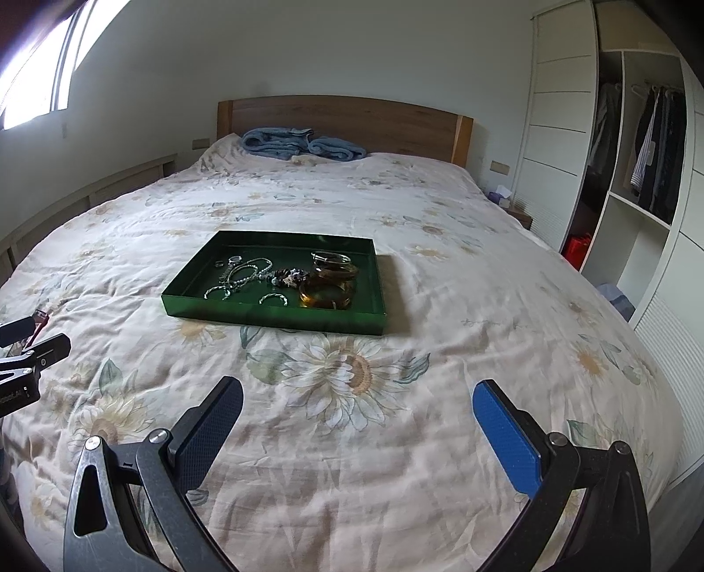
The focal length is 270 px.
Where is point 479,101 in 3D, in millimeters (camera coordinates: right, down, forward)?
(900, -1468, 1467)

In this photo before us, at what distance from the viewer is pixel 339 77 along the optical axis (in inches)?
55.63

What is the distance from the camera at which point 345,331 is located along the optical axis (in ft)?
1.080

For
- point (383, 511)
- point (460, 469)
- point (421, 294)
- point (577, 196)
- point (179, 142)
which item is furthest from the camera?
point (179, 142)

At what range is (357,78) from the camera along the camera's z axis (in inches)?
55.94

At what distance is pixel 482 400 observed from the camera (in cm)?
10.1

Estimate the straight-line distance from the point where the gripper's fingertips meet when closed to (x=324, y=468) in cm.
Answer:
12.5

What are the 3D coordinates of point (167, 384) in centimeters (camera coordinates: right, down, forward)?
(-20.1, 8.9, 22.5)

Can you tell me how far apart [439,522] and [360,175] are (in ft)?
4.398

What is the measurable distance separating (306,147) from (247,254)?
4.066ft

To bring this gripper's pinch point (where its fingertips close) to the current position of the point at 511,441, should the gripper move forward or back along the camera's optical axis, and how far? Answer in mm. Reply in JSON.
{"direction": "back", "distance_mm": 57}

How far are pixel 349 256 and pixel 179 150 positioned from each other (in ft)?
7.131

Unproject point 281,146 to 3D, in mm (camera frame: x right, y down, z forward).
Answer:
(-446, -896, 1366)

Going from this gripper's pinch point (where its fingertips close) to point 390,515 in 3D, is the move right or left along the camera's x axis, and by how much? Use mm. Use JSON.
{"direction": "right", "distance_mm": 25}

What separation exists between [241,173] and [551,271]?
1.374 metres

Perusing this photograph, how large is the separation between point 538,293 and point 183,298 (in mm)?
611

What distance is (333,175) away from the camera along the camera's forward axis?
3.971ft

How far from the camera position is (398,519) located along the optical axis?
0.159 m

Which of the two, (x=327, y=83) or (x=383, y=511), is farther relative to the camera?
(x=327, y=83)

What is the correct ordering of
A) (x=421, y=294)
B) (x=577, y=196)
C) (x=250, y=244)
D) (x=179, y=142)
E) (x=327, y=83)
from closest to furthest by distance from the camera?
(x=421, y=294), (x=250, y=244), (x=577, y=196), (x=327, y=83), (x=179, y=142)

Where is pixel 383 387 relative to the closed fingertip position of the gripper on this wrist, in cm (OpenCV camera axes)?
(2.5, 5.3, 14.0)

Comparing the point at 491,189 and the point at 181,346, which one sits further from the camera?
the point at 491,189

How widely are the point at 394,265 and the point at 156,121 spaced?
7.820ft

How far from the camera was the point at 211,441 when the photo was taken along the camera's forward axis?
3.00 inches

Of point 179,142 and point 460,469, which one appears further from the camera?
point 179,142

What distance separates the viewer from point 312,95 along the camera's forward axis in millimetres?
1459

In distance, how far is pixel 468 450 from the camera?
0.212 m
